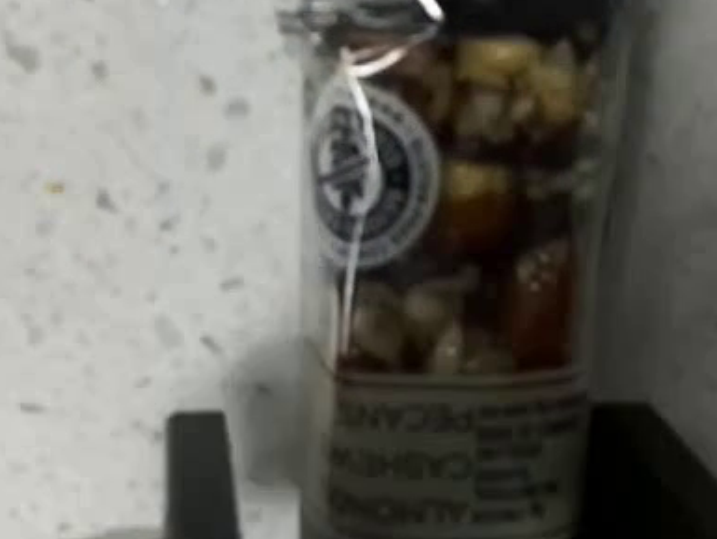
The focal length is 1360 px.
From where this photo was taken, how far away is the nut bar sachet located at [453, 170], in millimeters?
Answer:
I'd say 145 mm.
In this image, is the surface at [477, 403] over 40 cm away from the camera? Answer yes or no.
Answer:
no
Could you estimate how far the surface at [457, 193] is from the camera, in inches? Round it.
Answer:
The surface at [457, 193] sits about 6 in away.
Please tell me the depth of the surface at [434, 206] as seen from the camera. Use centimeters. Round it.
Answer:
15 cm.
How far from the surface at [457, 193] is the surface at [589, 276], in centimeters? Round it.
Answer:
Just about 2 cm.
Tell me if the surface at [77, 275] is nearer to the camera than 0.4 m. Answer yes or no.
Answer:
yes
